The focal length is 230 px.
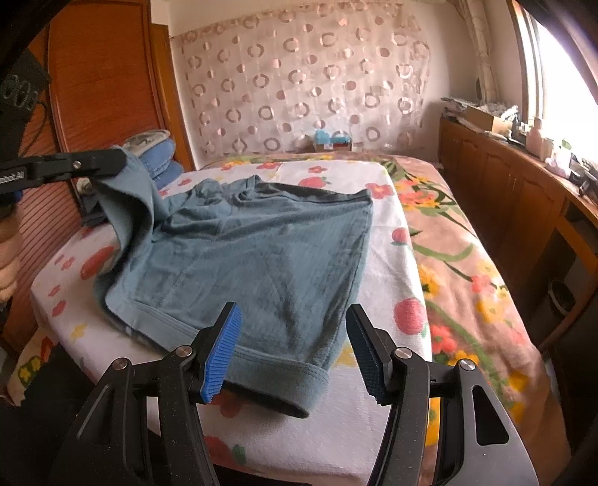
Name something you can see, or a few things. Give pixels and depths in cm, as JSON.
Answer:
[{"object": "blue-grey pants", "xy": [262, 262], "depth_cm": 21.5}, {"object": "flowered bed", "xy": [467, 280], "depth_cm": 46.1}]

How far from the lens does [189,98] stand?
1.79 metres

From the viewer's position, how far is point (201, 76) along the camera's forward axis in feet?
5.37

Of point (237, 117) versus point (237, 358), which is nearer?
point (237, 358)

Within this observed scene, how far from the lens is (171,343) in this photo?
0.492 feet

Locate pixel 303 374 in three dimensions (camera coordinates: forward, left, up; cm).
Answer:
(11.5, -0.6, -7.1)

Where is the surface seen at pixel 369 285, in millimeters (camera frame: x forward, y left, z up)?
(184, -64, -32)

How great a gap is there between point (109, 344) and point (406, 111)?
2.21 metres

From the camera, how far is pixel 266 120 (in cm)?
188.9

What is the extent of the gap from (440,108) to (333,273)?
7.190 ft

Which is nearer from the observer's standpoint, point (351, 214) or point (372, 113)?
point (351, 214)

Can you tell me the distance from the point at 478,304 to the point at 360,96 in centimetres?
187.0

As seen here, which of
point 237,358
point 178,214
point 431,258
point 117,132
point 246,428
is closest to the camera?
point 246,428

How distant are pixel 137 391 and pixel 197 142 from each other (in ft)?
8.32

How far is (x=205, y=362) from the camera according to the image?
0.07 m

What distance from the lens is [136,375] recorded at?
6.0 cm

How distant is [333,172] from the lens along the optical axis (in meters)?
0.39

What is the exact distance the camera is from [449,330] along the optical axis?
375 mm
